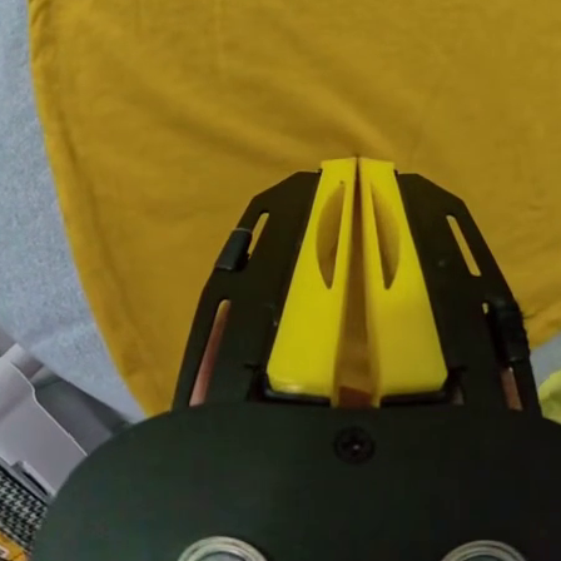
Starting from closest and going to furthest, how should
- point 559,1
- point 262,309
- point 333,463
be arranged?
point 333,463, point 262,309, point 559,1

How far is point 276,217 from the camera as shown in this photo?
97 millimetres

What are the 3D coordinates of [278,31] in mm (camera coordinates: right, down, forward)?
(-6, -118, 143)

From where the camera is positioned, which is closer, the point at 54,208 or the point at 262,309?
the point at 262,309

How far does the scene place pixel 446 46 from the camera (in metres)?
0.145

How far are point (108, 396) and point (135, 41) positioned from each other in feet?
0.646

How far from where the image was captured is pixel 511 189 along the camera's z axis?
0.173 meters

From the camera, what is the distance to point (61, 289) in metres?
0.185

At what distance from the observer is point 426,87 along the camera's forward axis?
0.501 feet

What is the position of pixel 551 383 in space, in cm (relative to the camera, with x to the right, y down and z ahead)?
(20.1, 9.7, 22.5)

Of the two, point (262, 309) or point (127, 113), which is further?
point (127, 113)

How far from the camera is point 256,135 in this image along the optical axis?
0.160 m

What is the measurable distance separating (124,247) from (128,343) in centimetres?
5.1

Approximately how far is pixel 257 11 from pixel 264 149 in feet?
0.230

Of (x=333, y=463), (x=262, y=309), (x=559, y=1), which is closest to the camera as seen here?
(x=333, y=463)

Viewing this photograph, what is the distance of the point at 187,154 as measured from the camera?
163 mm

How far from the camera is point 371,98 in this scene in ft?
0.508

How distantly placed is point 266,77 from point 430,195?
106 mm

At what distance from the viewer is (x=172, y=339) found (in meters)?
0.192

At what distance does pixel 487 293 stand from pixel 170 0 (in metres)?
0.186

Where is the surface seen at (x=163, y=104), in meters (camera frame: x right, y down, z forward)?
(-0.060, -0.080, 0.154)

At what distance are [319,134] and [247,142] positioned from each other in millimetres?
36

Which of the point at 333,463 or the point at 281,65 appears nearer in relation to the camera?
the point at 333,463
